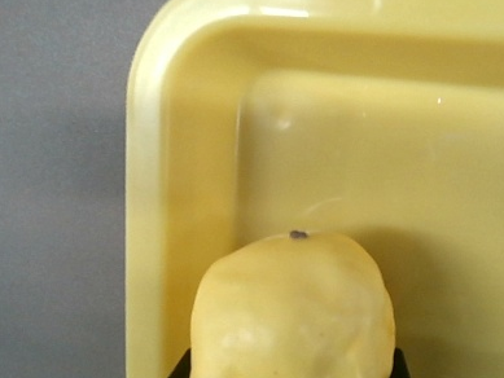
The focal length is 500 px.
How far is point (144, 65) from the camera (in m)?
0.156
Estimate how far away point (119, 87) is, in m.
0.187
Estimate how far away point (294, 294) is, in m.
0.130
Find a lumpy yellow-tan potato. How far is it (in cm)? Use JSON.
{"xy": [293, 329], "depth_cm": 12.5}
